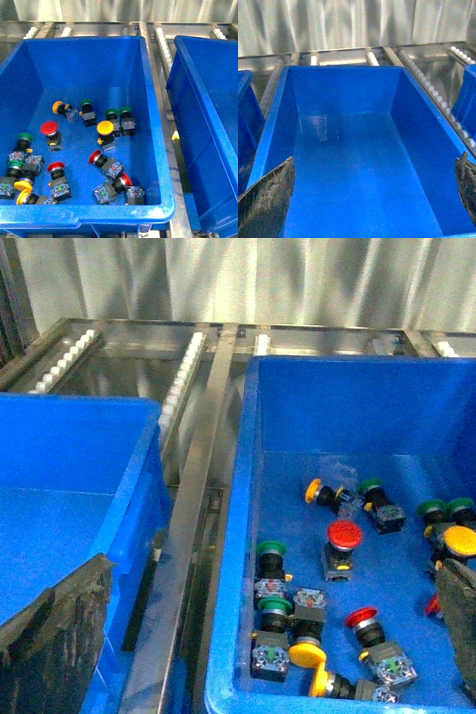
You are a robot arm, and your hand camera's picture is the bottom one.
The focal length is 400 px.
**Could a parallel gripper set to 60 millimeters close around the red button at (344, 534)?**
yes

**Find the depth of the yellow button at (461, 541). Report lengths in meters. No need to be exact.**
about 0.47 meters

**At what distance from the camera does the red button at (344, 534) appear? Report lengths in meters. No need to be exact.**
about 0.47 meters

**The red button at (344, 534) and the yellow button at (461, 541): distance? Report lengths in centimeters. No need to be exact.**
about 14 centimeters

